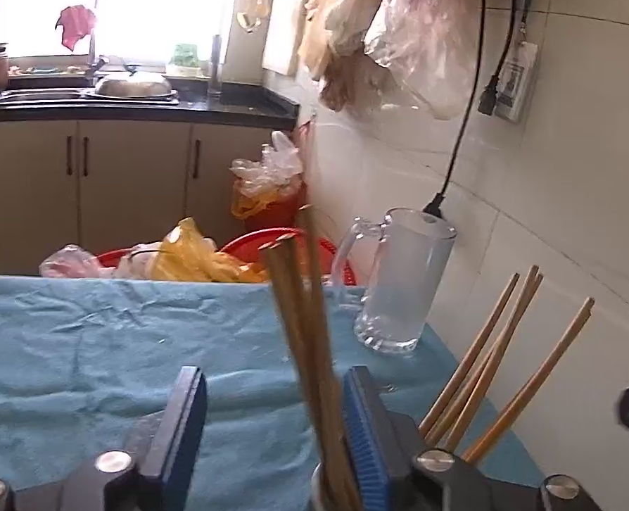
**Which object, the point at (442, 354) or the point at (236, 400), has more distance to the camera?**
The point at (442, 354) is farther.

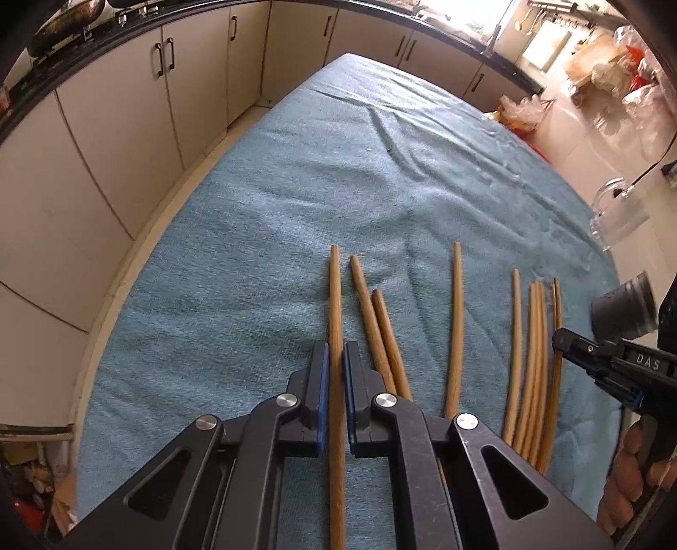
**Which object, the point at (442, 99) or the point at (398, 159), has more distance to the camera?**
The point at (442, 99) is farther.

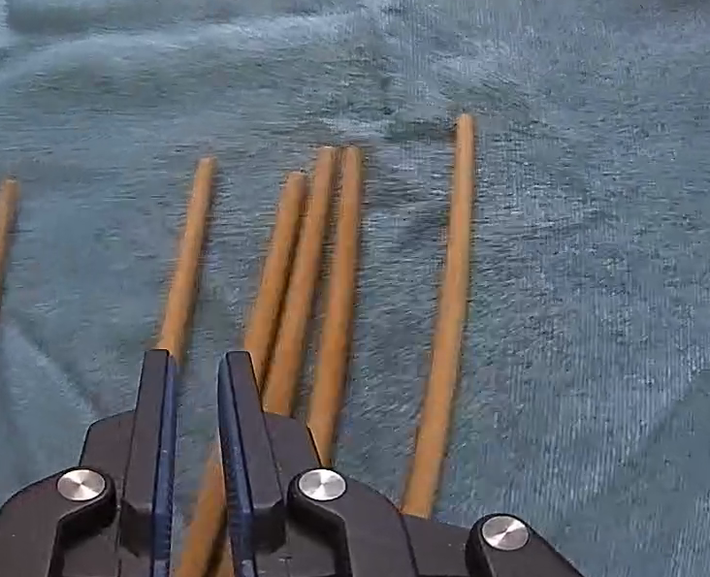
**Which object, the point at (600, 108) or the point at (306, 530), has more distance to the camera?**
The point at (600, 108) is farther.

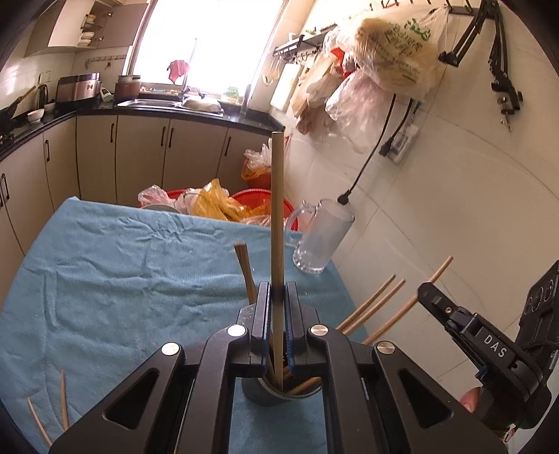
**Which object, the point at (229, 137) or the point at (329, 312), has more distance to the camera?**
The point at (229, 137) is farther.

